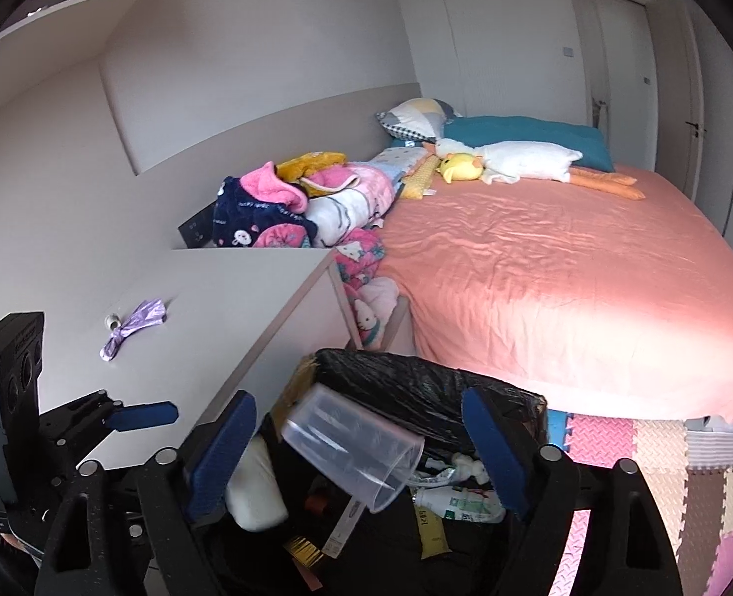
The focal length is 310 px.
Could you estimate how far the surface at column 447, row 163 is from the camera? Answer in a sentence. The surface at column 447, row 163 lies at roughly 129 centimetres from the camera.
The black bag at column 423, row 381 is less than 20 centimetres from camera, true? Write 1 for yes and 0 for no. 0
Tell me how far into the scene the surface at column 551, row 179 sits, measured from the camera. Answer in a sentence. The surface at column 551, row 179 sits 117 centimetres from the camera.
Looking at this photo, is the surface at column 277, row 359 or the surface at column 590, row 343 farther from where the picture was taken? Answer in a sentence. Measured from the camera, the farther of the surface at column 277, row 359 and the surface at column 590, row 343 is the surface at column 590, row 343.
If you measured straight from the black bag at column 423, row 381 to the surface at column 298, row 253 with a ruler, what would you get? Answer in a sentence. A straight line from the black bag at column 423, row 381 to the surface at column 298, row 253 would be 26 centimetres long.
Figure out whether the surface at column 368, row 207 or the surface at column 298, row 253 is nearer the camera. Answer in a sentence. Looking at the surface at column 298, row 253 and the surface at column 368, row 207, what sits nearer the lens is the surface at column 298, row 253.
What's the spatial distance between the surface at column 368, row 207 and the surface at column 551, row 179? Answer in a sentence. distance from the surface at column 368, row 207 to the surface at column 551, row 179 is roughly 94 centimetres
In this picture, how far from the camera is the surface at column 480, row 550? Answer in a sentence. In camera coordinates, the surface at column 480, row 550 has a depth of 30 centimetres.
